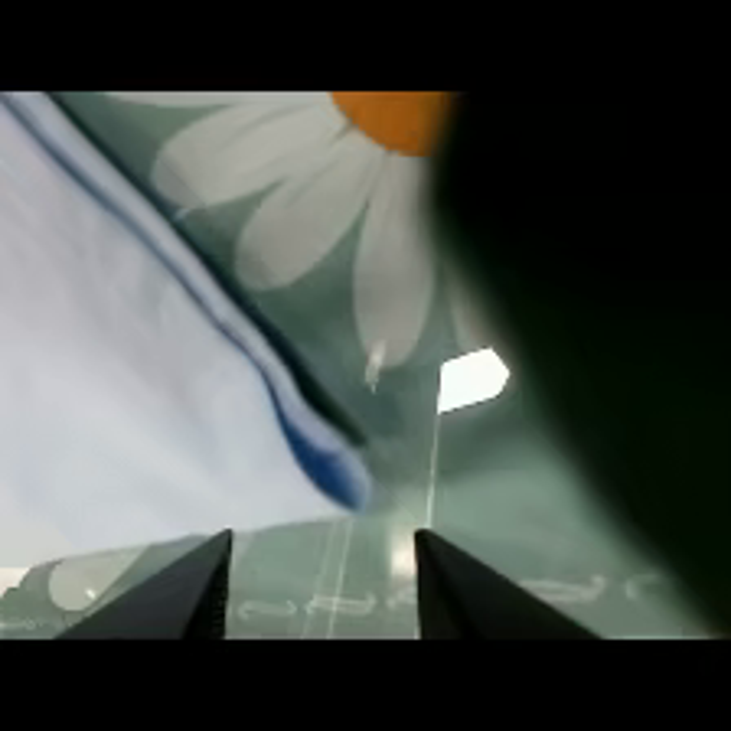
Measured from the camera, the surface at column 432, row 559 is 0.18 meters away.
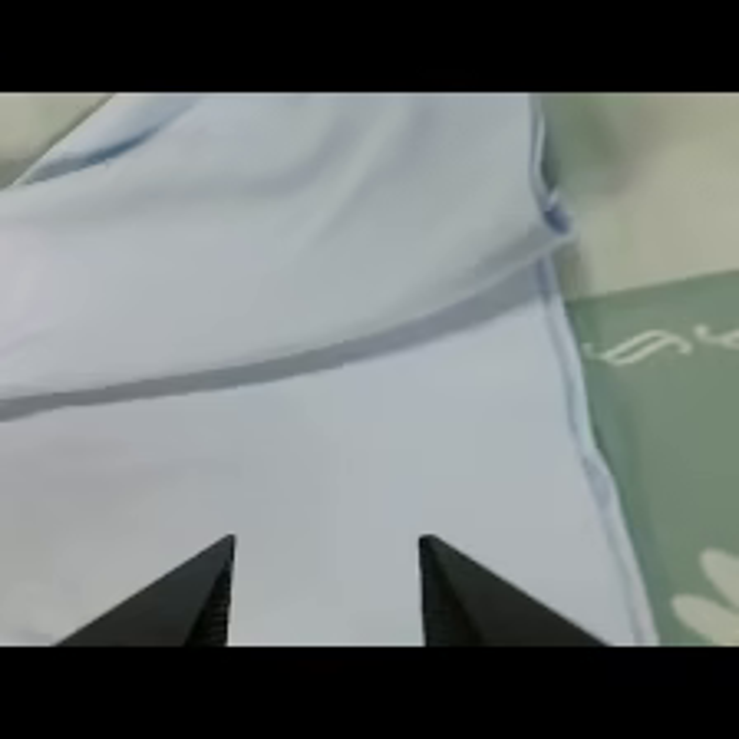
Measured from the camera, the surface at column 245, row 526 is 0.38 meters away.
